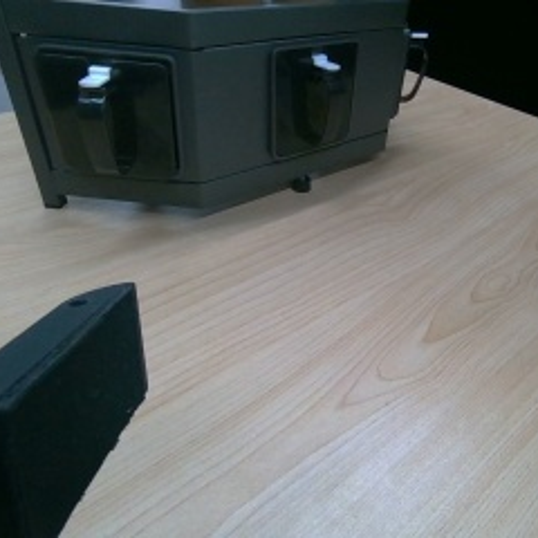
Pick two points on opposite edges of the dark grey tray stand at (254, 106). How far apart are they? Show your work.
Physical span ≈ 29.7 cm
Opposite edges: (14, 106), (397, 106)
Span in pixels = 397 − 14 = 383 px
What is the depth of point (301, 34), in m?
0.33
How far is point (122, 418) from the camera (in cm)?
8.6
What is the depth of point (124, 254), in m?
0.32
